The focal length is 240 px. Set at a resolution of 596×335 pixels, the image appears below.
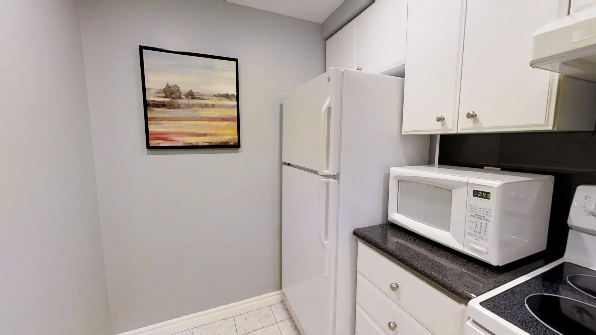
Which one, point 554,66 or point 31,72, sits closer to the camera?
point 554,66

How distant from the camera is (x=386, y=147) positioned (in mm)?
1352

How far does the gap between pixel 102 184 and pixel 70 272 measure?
0.58 meters

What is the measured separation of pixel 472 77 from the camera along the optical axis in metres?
1.00

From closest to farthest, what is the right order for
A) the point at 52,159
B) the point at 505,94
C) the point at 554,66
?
1. the point at 554,66
2. the point at 505,94
3. the point at 52,159

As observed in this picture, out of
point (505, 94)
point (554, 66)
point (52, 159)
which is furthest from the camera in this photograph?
point (52, 159)

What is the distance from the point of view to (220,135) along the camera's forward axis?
1807 millimetres

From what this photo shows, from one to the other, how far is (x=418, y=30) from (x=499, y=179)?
0.83m

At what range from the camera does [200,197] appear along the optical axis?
1827 mm

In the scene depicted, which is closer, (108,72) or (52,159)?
(52,159)

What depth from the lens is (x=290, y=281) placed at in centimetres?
189

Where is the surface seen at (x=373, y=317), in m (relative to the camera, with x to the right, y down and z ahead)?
(0.37, 0.74, 1.17)

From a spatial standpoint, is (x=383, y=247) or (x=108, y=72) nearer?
(x=383, y=247)

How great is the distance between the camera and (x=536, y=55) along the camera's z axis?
26.4 inches

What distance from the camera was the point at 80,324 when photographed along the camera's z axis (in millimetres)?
1273

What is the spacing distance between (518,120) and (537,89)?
11 centimetres

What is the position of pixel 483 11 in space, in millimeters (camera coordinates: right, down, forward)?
(738, -623, 945)

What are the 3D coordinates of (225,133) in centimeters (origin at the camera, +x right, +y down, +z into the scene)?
(-56, -26, 182)

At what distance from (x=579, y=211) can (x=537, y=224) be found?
0.47ft

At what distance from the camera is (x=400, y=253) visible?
40.2 inches

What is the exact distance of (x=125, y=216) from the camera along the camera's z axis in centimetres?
165

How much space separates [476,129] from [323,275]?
106cm

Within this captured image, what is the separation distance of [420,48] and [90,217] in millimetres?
2132
